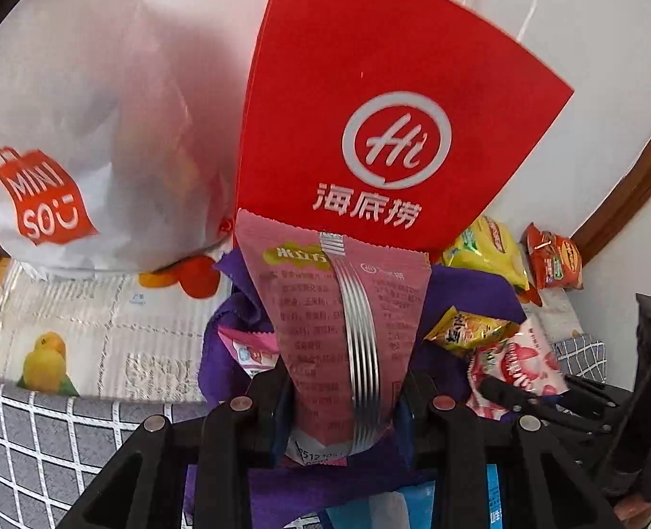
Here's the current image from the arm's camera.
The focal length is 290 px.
* **the red paper bag at pixel <394, 100> z-depth:** 16.8 cm.
* **estimated depth of the pink packet at pixel <332, 324>:** 8.2 cm.
* **range to the spot at pixel <106, 163>:** 13.1 cm.
* **viewer distance to the spot at pixel <269, 263>:** 8.5 cm.
* **the spot at pixel <296, 25> depth from viewpoint:** 12.4 cm.
* **estimated depth of the spot at pixel <443, 167>:** 21.3 cm.
